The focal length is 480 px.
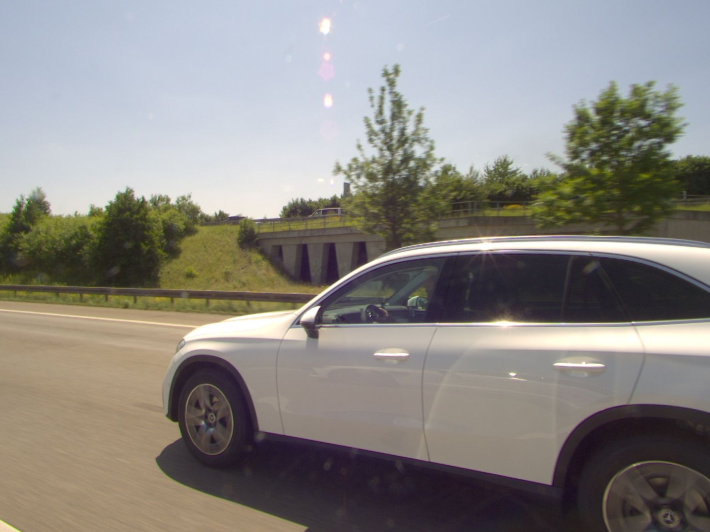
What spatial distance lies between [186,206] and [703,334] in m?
48.3

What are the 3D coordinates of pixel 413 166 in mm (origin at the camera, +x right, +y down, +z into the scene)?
(2657, -4364, 21805)

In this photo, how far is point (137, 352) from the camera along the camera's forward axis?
28.7ft

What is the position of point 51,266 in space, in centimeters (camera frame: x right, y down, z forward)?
(-2618, 0, 3978)

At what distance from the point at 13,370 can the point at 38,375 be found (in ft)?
2.26

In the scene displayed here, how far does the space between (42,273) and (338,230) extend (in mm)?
26662

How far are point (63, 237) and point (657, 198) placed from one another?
127 feet

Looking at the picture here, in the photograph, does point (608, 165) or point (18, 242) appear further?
point (18, 242)

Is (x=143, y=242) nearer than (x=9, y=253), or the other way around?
(x=143, y=242)

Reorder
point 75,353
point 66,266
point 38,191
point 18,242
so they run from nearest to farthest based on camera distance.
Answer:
point 75,353 < point 66,266 < point 18,242 < point 38,191

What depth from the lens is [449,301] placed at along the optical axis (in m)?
2.85

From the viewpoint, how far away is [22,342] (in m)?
9.85

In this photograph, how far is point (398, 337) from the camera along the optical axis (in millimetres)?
2938

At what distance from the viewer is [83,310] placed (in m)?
17.7

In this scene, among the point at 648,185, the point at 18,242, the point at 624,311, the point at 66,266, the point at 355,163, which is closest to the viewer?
the point at 624,311

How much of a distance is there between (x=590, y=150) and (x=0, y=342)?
18.2 metres

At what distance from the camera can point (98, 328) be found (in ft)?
40.0

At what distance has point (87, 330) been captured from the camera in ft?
38.4

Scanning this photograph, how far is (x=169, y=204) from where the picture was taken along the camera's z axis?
48.5 metres

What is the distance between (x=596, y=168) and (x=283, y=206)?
51835 mm

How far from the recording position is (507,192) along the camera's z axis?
5423cm

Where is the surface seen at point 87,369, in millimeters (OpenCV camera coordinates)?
(-4103, 1534, 7115)
